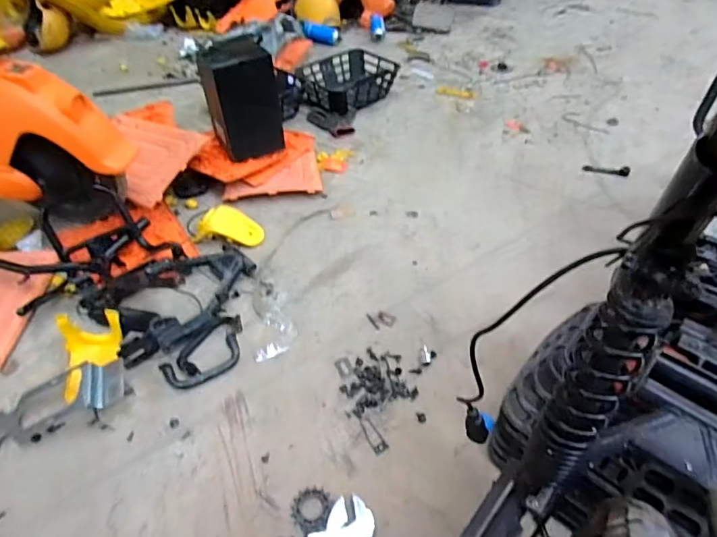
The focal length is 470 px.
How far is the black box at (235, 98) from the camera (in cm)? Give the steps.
Edge pixels: (229, 39), (259, 157)
True size ≈ 33.2 cm
Apparent size = sqrt((259 - 229)^2 + (157 - 39)^2) = 122 px
Depth = focal length * true size / apparent size = 470 * 33.2 / 122 = 127.9 cm
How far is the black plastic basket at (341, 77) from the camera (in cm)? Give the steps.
Edge pixels: (303, 100), (400, 66)
True size ≈ 36.7 cm
Apparent size = sqrt((400 - 303)^2 + (100 - 66)^2) = 103 px
Depth = focal length * true size / apparent size = 470 * 36.7 / 103 = 167.5 cm
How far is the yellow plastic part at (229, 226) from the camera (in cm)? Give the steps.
Edge pixels: (196, 223), (264, 232)
True size ≈ 17.1 cm
Apparent size = sqrt((264 - 196)^2 + (232 - 223)^2) = 69 px
Depth = focal length * true size / apparent size = 470 * 17.1 / 69 = 116.5 cm
